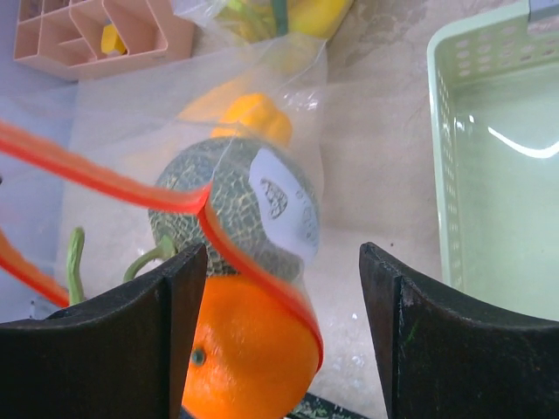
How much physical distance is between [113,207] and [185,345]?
20.31 inches

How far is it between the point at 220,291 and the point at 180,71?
0.442m

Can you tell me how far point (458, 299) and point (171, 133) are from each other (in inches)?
19.19

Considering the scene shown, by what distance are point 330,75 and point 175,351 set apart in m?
0.353

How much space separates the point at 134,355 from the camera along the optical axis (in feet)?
0.255

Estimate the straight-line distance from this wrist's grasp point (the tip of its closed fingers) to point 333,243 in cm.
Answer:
22.9

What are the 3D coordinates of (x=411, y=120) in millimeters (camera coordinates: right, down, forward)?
(125, -92, 338)

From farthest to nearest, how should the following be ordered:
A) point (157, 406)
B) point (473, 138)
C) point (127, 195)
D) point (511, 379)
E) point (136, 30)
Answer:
point (136, 30) → point (473, 138) → point (127, 195) → point (157, 406) → point (511, 379)

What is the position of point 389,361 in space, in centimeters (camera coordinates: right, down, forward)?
(3.3, 4.7, 10.8)

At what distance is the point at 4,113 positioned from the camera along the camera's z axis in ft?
1.908

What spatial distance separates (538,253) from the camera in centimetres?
28.1

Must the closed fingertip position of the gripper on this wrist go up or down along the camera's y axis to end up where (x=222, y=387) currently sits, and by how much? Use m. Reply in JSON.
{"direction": "down", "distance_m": 0.055}

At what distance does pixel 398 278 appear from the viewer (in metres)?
0.101

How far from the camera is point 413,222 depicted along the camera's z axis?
0.333 meters

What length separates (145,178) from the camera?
1.692ft

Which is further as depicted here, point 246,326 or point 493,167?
point 493,167

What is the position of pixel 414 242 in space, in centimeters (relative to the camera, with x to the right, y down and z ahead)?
(12.5, 2.7, 33.2)

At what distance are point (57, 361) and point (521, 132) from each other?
1.149ft

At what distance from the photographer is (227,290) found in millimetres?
159

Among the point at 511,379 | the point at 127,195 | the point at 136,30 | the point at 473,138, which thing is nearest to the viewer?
the point at 511,379

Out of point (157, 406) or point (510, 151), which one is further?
point (510, 151)

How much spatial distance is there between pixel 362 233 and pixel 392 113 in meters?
0.127

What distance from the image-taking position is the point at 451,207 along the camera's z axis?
0.271 metres

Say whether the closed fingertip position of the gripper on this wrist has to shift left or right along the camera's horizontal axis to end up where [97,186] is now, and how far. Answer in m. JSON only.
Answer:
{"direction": "left", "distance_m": 0.070}

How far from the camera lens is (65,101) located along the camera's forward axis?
655 mm

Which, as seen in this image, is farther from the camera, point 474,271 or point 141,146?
point 141,146

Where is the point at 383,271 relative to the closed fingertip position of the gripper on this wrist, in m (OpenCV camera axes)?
(0.034, 0.003, -0.035)
